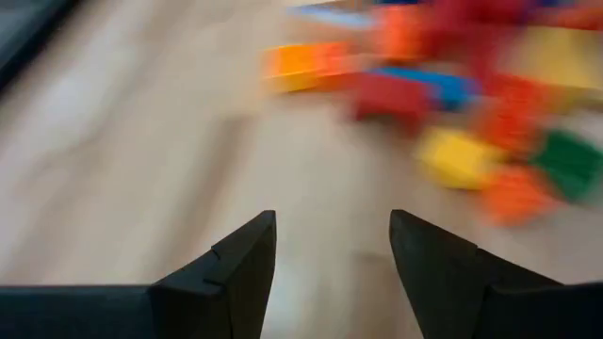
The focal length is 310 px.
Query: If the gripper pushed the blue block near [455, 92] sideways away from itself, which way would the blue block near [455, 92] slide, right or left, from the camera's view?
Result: right
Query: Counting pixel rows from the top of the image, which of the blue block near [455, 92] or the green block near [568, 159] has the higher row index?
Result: the green block
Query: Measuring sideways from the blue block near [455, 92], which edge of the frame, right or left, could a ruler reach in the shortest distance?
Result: right
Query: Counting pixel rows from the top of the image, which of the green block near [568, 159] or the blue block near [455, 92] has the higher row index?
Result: the green block
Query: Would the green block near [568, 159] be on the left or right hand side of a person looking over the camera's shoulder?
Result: right
